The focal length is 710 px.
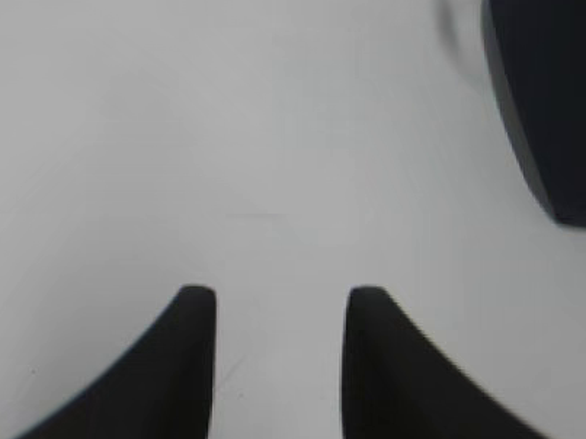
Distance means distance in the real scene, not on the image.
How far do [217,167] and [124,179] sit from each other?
0.179ft

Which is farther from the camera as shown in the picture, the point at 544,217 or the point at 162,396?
the point at 544,217

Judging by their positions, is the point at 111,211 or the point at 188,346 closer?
the point at 188,346

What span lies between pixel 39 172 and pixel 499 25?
32.0 cm

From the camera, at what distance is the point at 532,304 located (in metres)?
0.390

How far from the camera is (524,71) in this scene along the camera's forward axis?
0.455 metres

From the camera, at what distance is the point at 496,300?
39.0 cm

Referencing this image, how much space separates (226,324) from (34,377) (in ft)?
0.310

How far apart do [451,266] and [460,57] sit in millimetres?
167

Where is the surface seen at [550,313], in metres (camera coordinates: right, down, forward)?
(0.136, 0.049, 0.389)

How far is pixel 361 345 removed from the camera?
10.5 centimetres

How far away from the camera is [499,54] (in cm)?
49.0

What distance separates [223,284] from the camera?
0.380 meters

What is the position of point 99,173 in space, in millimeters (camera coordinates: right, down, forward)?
(-113, -27, 413)

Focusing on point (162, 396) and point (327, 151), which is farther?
point (327, 151)

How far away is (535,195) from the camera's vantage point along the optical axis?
43.5 cm

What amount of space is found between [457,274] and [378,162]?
85 millimetres

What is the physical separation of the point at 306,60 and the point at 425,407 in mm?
414

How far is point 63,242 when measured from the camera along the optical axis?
1.271 feet

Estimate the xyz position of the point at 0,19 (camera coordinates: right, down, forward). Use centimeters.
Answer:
(-19.9, -13.6, 47.6)

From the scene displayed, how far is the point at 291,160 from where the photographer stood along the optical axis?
0.430 metres
